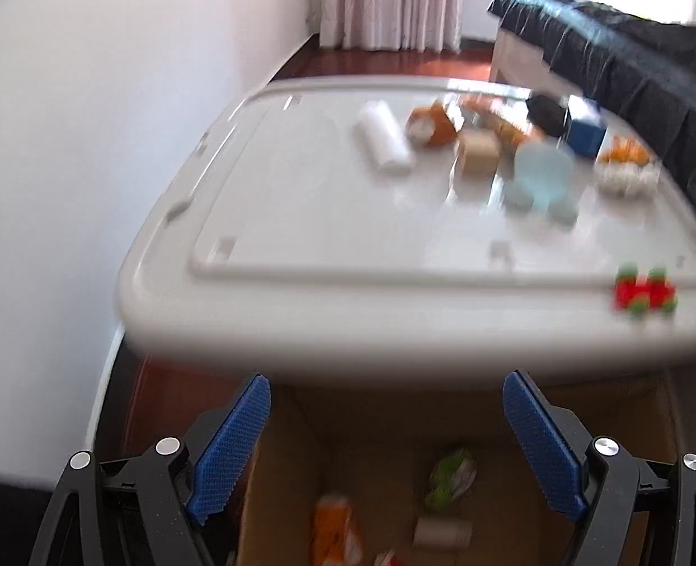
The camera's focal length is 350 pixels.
[request] What's the camera's distance to the orange crinkly wrapper near x=498, y=120?
1) 32.6 centimetres 2) 70.9 centimetres 3) 15.0 centimetres
[reply] 1
[request] Based on this photo, what's the distance between the flat orange-and-white plastic wrapper near x=334, y=531 and the crumpled green-and-white packet near x=451, y=478?
1) 17.4 centimetres 2) 11.8 centimetres
[reply] 1
[request] Distance from camera: which is greater, the grey-white plastic bin lid near x=286, y=305 or the pale cylindrical cap-topped bottle near x=442, y=531?
1) the grey-white plastic bin lid 2) the pale cylindrical cap-topped bottle
[reply] 2
[request] Distance of the crumpled green-and-white packet near x=451, y=478 from the lens?
1) 70.7 centimetres 2) 124.8 centimetres 3) 40.0 centimetres
[reply] 3
[request] Compute the depth of the wooden block near x=478, y=150 in camera coordinates.
1) 18.5 centimetres 2) 29.0 centimetres
[reply] 2
[request] Checking: how far is the flat orange-and-white plastic wrapper near x=334, y=531 from my camera right now?
1) 7.5 centimetres 2) 78.4 centimetres 3) 35.9 centimetres 4) 16.4 centimetres
[reply] 3
